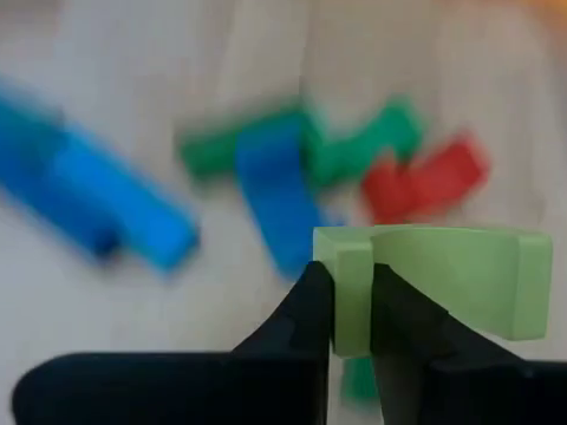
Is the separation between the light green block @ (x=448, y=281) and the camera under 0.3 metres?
Yes.
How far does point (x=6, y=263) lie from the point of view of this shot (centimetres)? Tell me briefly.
Point (x=6, y=263) has a depth from the camera of 16.7 centimetres.
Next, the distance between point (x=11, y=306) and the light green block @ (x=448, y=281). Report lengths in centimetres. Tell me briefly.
Measured point to point, point (x=11, y=306) and the light green block @ (x=448, y=281) are 16.9 centimetres apart.
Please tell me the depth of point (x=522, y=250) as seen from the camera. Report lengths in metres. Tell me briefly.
The z-distance from the camera to point (x=522, y=250) is 0.104 metres.
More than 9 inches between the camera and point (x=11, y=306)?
No.
